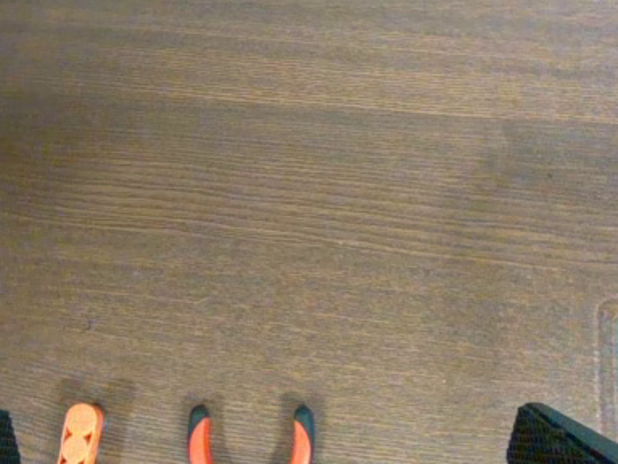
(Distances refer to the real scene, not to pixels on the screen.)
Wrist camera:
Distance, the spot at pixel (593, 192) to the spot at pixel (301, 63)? approx. 21.7 cm
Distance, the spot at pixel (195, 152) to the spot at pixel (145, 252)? approx. 8.0 cm
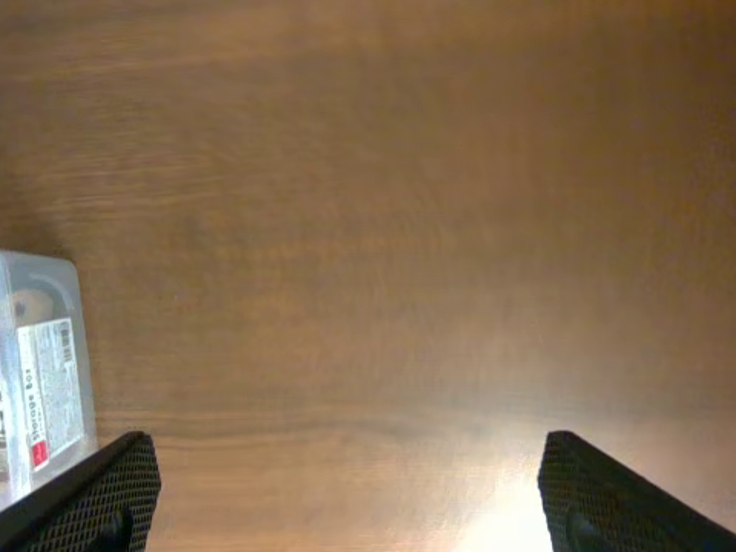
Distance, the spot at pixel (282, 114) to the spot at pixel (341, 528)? approx. 29.5 cm
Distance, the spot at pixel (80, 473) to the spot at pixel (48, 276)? approx. 28.5 cm
